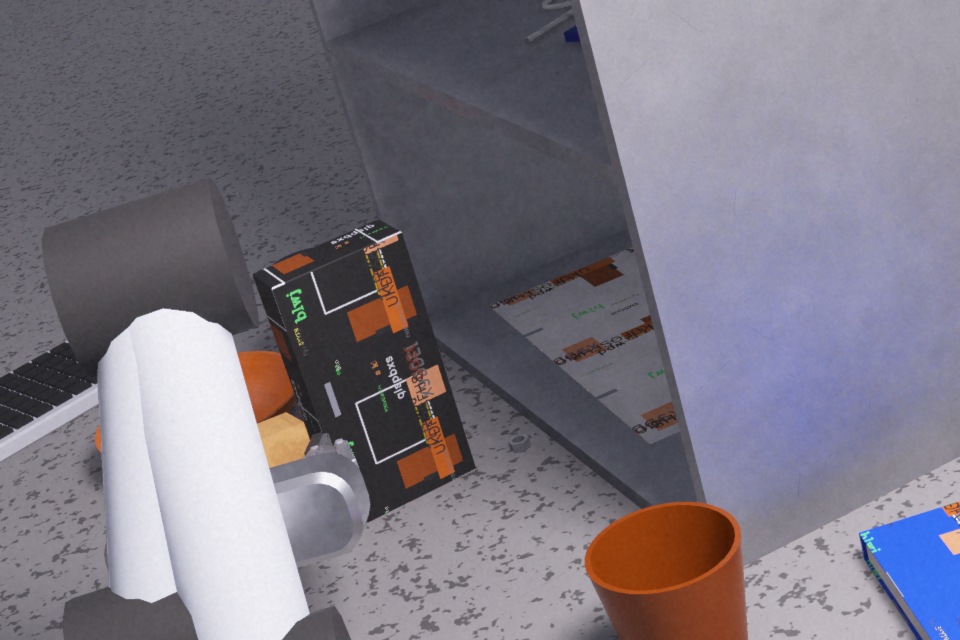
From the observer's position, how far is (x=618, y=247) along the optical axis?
140.1 cm

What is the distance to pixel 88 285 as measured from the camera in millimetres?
762

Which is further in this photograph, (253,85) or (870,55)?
(253,85)

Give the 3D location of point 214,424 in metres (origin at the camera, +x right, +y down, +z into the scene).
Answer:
(-0.116, 0.046, 0.758)

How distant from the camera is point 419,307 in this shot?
3.629ft

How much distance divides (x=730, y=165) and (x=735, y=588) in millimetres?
216

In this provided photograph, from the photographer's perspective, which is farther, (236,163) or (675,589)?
(236,163)

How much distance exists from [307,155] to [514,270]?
556mm

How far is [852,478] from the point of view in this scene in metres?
0.986

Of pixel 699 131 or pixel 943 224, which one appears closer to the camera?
pixel 699 131

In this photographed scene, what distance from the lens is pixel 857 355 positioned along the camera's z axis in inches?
37.90

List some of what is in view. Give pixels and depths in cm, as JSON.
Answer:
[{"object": "nut", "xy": [519, 443], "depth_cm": 115.9}]

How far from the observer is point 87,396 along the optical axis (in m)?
1.418

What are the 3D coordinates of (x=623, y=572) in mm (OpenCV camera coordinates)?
(74, 130, 897)

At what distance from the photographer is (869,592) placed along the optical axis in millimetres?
920

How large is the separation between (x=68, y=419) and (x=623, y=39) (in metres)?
0.724

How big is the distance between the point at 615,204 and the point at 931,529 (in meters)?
0.553

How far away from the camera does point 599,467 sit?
3.605ft
